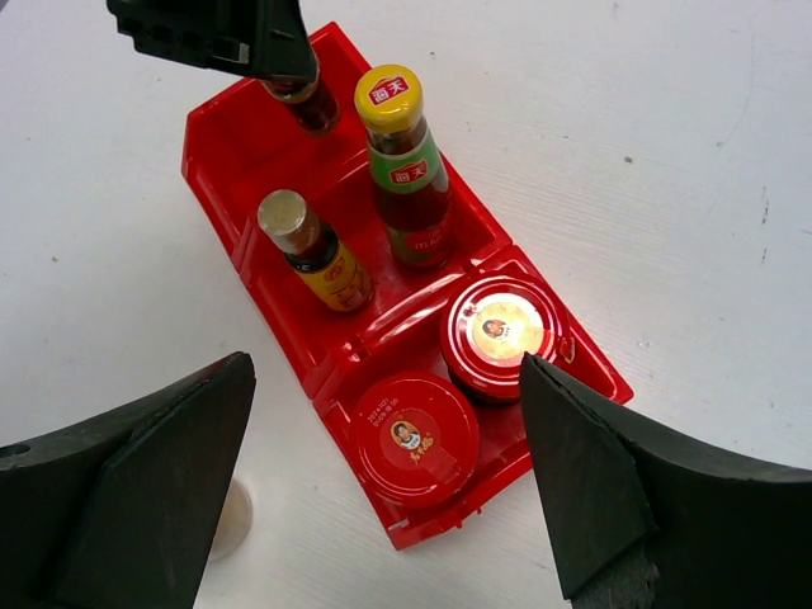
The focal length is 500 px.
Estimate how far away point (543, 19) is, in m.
0.463
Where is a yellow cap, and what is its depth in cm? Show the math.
Position in the image: (387, 91)
Opposite edges: (388, 65), (388, 133)
Span in pixels = 133 - 65 = 68 px
Actual span: about 3.3 cm
Depth = focal length * actual span / span in pixels = 500 * 3.3 / 68 = 24.3 cm
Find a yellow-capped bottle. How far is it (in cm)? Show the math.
Position in the image: (410, 176)
Opposite edges: (370, 173), (441, 159)
Span in pixels = sqrt((441 - 370)^2 + (173 - 159)^2) = 72 px
Actual span: about 4.2 cm
Depth = focal length * actual span / span in pixels = 500 * 4.2 / 72 = 29.2 cm
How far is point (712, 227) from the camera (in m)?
0.391
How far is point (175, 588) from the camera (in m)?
0.100
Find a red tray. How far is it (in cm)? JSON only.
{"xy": [246, 151], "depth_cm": 44.7}
